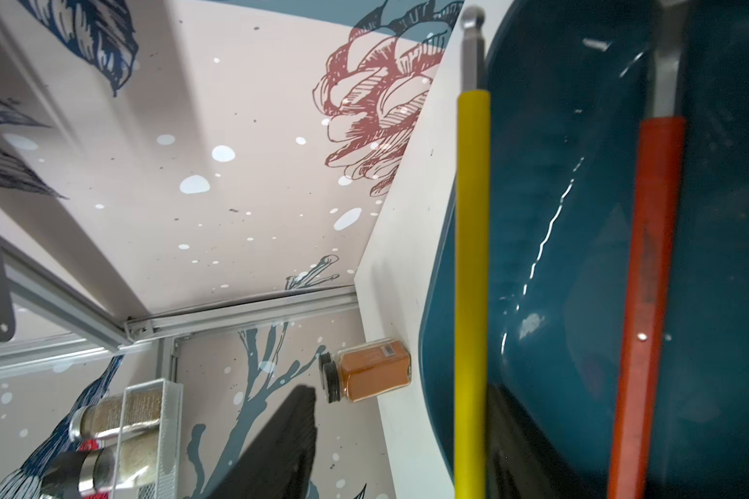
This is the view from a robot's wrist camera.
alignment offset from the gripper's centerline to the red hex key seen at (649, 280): 10.2 centimeters right, then 0.7 centimeters up
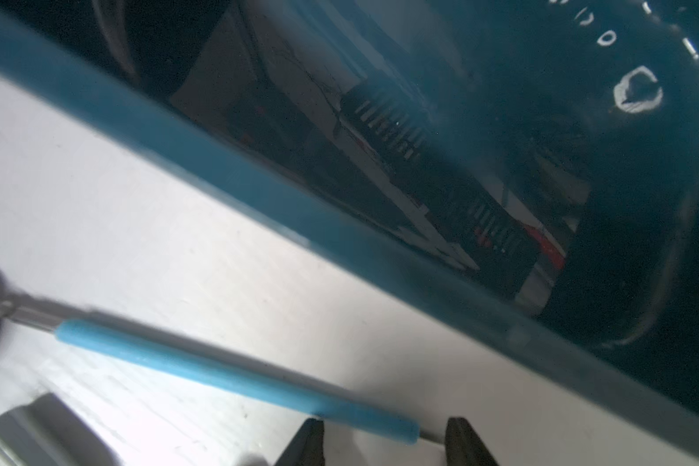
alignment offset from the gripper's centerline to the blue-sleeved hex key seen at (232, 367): 4.7 centimeters left, then 2.0 centimeters up
